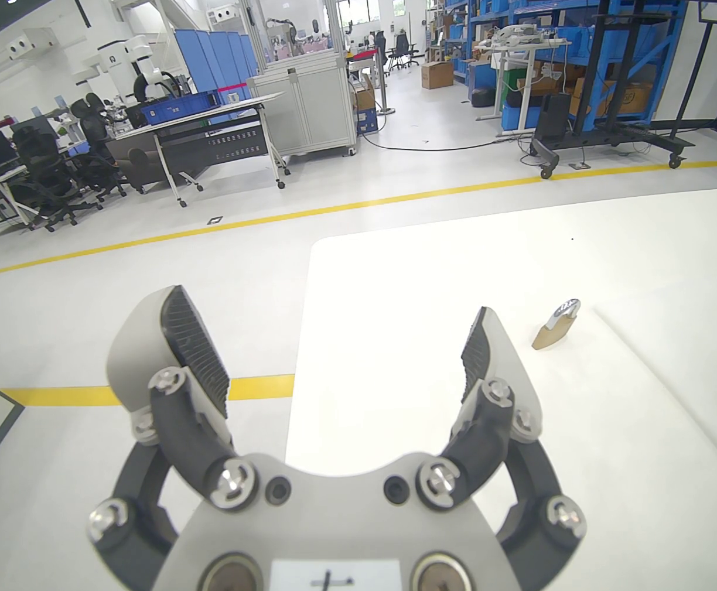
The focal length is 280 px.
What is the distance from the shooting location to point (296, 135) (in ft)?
9.545

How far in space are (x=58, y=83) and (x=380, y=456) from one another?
727.3cm

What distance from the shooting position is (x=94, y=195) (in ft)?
10.975

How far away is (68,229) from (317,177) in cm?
287.8

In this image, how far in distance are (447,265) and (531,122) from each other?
10.527 feet

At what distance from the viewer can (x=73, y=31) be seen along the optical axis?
386.5 centimetres

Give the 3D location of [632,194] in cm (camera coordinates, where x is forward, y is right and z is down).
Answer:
(173.8, 176.3, -64.5)

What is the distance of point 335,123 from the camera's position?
2.850m

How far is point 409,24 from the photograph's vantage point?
5.498 metres

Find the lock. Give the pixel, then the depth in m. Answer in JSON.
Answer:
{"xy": [550, 337], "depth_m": 0.307}

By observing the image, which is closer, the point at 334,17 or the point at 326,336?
the point at 326,336

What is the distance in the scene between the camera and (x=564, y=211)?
1.578 ft

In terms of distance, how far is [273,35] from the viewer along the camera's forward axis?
2519 mm

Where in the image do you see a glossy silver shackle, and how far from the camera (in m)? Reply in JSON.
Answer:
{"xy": [570, 307], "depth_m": 0.287}

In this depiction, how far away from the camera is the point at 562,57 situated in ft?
7.169

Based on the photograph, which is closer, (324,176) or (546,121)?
(546,121)

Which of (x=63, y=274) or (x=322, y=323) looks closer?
(x=322, y=323)

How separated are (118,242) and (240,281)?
64.39 inches

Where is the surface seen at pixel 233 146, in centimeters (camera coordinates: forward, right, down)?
(256.0, -118.7, -142.1)
